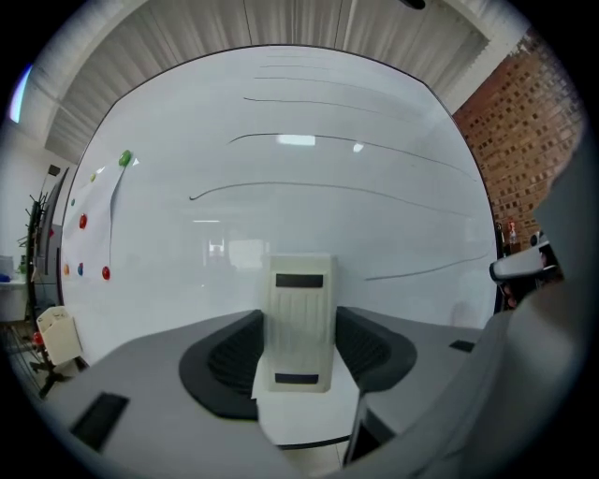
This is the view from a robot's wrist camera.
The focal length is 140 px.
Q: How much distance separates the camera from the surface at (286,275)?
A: 88 millimeters
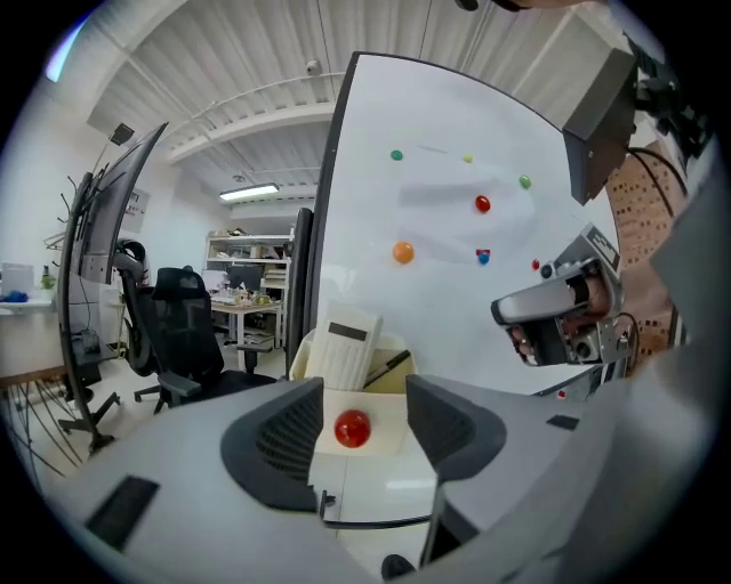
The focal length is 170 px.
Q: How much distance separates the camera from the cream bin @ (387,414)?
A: 138 millimeters
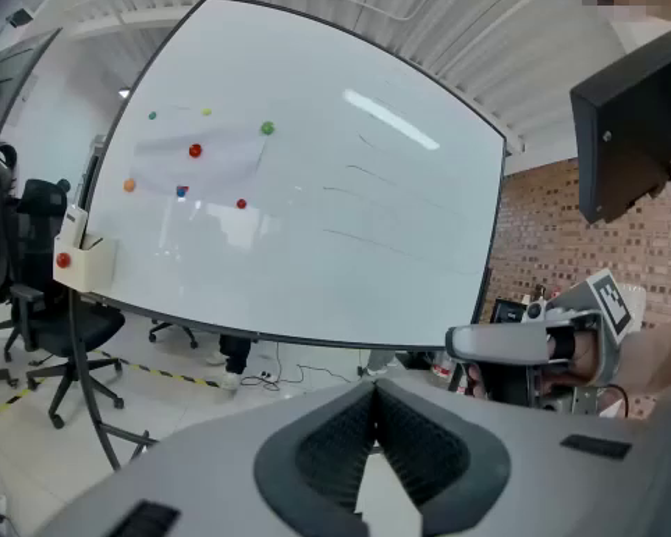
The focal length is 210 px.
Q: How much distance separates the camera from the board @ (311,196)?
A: 519 millimeters
